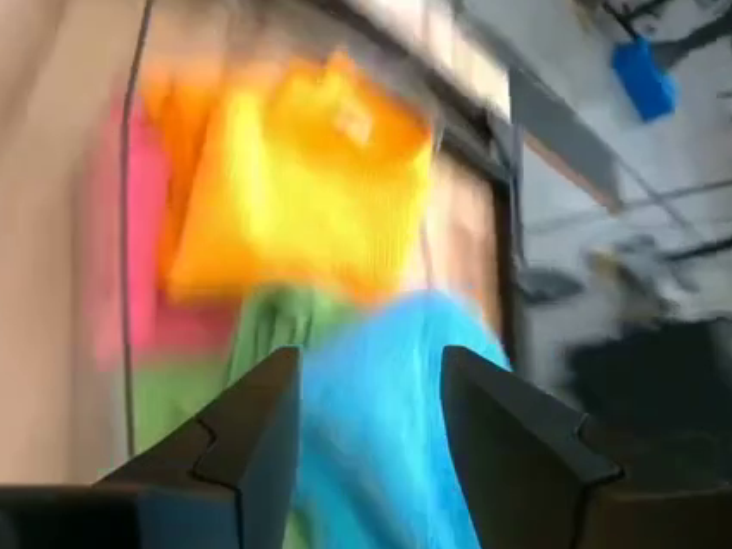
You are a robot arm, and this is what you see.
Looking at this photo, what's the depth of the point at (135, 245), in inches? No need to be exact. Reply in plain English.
In this image, the depth of the point at (135, 245) is roughly 8 inches.

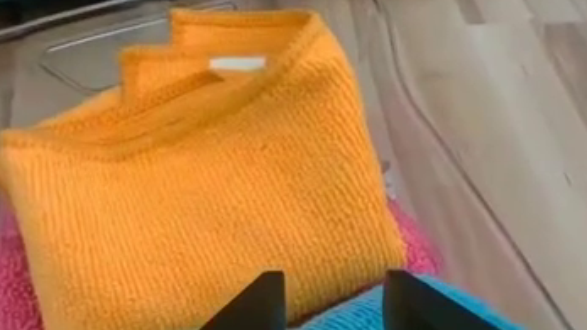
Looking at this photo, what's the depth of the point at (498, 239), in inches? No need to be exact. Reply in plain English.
In this image, the depth of the point at (498, 239) is roughly 11 inches.

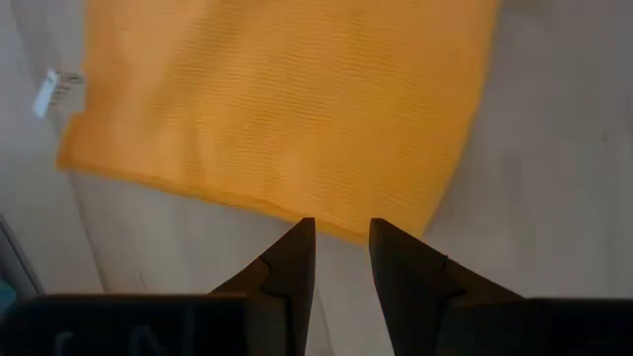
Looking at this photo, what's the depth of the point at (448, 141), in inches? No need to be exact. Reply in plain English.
In this image, the depth of the point at (448, 141) is roughly 6 inches.

